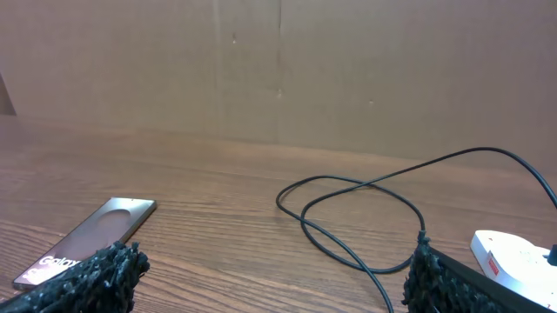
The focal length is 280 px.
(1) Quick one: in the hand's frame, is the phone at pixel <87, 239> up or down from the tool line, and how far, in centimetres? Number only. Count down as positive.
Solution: 17.4
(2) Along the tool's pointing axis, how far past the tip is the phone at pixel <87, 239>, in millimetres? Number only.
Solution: 205
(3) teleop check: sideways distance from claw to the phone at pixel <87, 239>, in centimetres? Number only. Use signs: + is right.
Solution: -24.1
